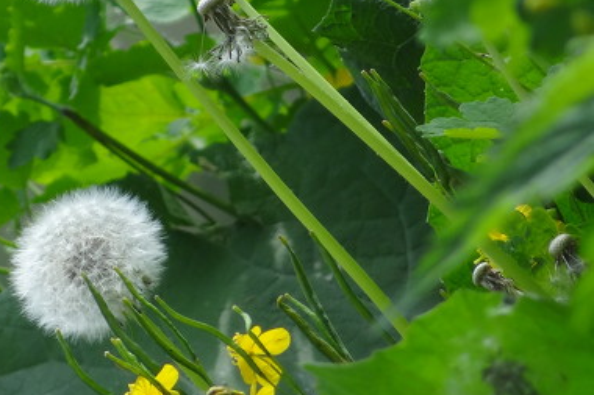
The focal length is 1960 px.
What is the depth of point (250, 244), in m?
0.70
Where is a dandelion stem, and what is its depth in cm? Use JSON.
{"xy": [261, 163], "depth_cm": 46.9}
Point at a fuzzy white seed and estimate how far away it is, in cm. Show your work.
Position in the image: (86, 259)
Edge pixels: (25, 314), (146, 206)
Apparent size = √((146 − 25)² + (314 − 206)²) = 162 px
Physical size ≈ 4.7 cm
Depth = focal length × physical size / apparent size = 1960 × 4.7 / 162 = 56.9 cm
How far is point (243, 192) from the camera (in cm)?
70.3
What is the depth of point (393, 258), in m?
0.65
